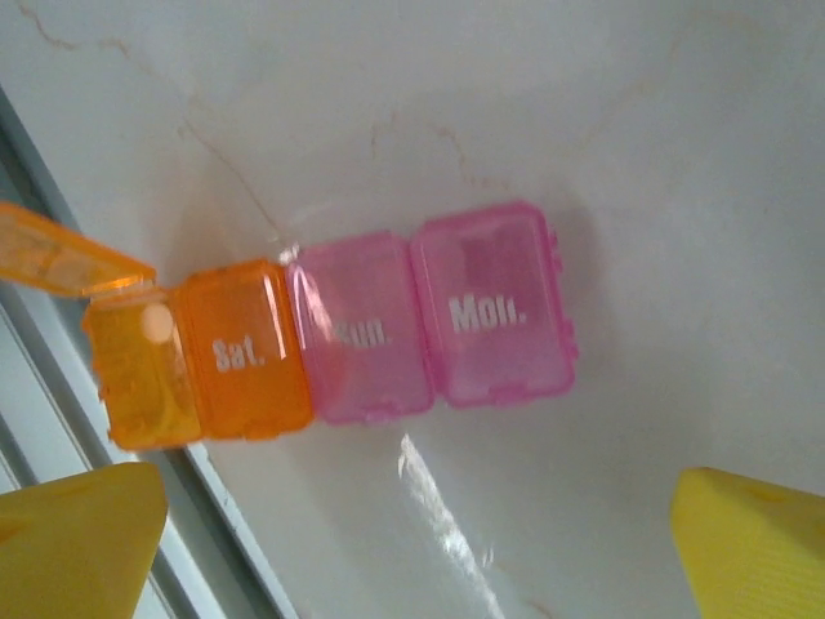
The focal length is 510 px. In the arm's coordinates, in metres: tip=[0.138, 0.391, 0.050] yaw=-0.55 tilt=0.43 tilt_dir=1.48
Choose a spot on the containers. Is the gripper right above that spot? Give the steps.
Containers: pixel (374, 328)
Going straight down, the gripper lands at: (444, 431)
Error right in the image ≈ -0.013 m
Error up in the image ≈ 0.029 m
Image right, in the arm's axes = (cos(yaw), sin(yaw)) = (cos(-0.55), sin(-0.55)) = (0.853, -0.523)
Image up, in the arm's axes = (-sin(yaw), cos(yaw)) = (0.523, 0.853)
Move = error right * image right + error up * image up = -0.013 * (0.853, -0.523) + 0.029 * (0.523, 0.853) = (0.004, 0.032) m
Target = tip + move = (0.138, 0.391) + (0.004, 0.032) = (0.142, 0.423) m
Distance to move = sqrt(0.004^2 + 0.032^2) = 0.032 m
Lined up (within 0.02 m)? 0.032 >= 0.02, so no
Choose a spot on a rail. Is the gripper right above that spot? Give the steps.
Rail: pixel (32, 375)
Going straight down, the gripper lands at: (444, 431)
Error right in the image ≈ -0.130 m
Error up in the image ≈ 0.007 m
Image right, in the arm's axes = (cos(yaw), sin(yaw)) = (cos(-0.55), sin(-0.55)) = (0.853, -0.523)
Image up, in the arm's axes = (-sin(yaw), cos(yaw)) = (0.523, 0.853)
Move = error right * image right + error up * image up = -0.130 * (0.853, -0.523) + 0.007 * (0.523, 0.853) = (-0.107, 0.074) m
Target = tip + move = (0.138, 0.391) + (-0.107, 0.074) = (0.031, 0.465) m
Distance to move = sqrt((-0.107)^2 + 0.074^2) = 0.130 m
Lined up (within 0.02 m)? 0.130 >= 0.02, so no
